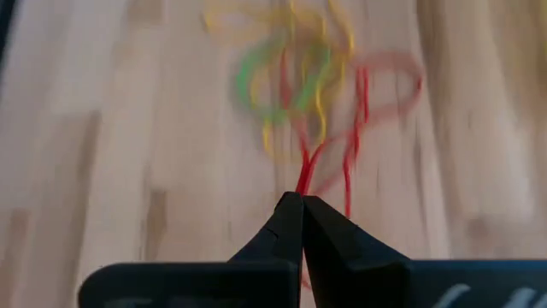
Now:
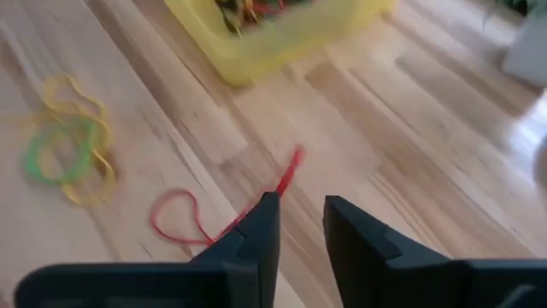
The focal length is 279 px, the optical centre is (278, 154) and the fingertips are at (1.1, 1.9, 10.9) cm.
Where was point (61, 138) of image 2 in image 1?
[287, 58]
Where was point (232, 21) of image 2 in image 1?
out of view
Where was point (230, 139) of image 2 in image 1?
[506, 189]
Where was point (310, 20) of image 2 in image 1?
out of view
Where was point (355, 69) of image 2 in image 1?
out of view
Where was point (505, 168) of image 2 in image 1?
out of view
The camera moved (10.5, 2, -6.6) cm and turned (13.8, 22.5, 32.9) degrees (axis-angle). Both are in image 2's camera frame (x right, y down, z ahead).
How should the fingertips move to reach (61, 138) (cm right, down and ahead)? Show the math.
In image 1: (287, 58)
Lens distortion: small
Without the rotation = (287, 58) rotated by (-13.8, -22.5, -32.9) degrees = (142, 163)
Parallax in x = 142 - 61 = 81 px
Pixels from centre = 142 - 278 = -136 px
Depth = (focal length · move right - pixels from centre · move ahead) / parallax = (279 · 10.5 - (-136) · (-6.6)) / 81 = (2929.5 - 897.6) / 81 = 2031.9 / 81 = 25.1 cm
Right of the camera ≈ -19.9 cm
Down from the camera ≈ -1.5 cm
Offset = (right, down, depth) - fingertips = (-19.9, -1.5, 25.1) - (1.1, 1.9, 10.9) = (-21.0, -3.4, 14.2) cm
Between the fingers? no
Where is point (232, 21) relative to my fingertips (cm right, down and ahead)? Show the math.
In image 1: out of view, so can't triangulate
Estimated depth ≈ 28.6 cm
Right of the camera = (x - centre x) · depth / focal length = (232 - 278) · 28.6 / 279 = -4.7 cm
Down from the camera = (y - centre y) · depth / focal length = (21 - 154) · 28.6 / 279 = -13.6 cm
Offset = (right, down, depth) - fingertips = (-4.7, -13.6, 28.6) - (1.1, 1.9, 10.9) = (-5.8, -15.5, 17.7) cm
Between the fingers? no
